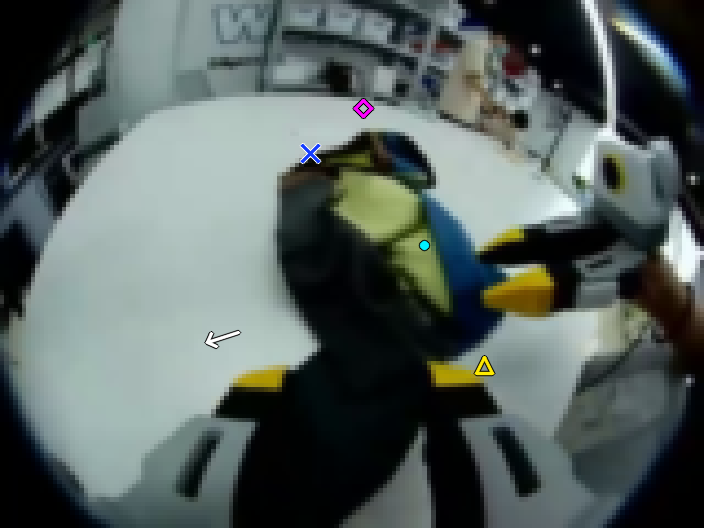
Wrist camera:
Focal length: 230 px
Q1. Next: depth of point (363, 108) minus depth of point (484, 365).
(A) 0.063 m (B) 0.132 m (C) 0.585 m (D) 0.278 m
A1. C

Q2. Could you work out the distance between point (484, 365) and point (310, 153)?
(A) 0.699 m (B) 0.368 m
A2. B

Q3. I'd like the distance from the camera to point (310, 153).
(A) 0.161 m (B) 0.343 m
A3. B

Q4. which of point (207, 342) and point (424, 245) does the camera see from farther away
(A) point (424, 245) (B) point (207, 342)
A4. A

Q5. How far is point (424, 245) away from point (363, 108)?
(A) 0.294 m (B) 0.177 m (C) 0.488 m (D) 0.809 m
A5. D

